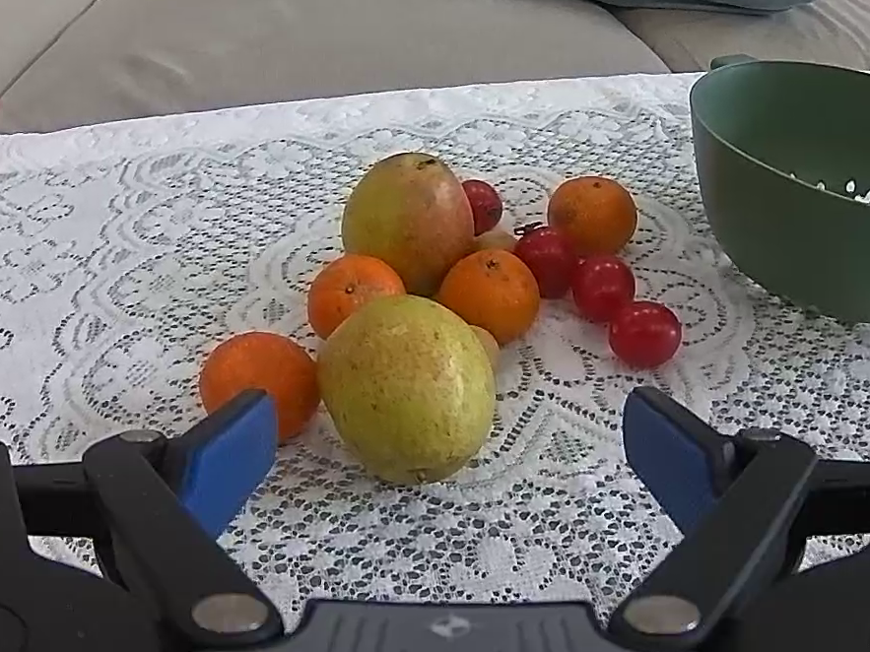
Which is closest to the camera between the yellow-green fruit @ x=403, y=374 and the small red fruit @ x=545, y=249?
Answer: the yellow-green fruit
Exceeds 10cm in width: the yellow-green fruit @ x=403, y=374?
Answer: nope
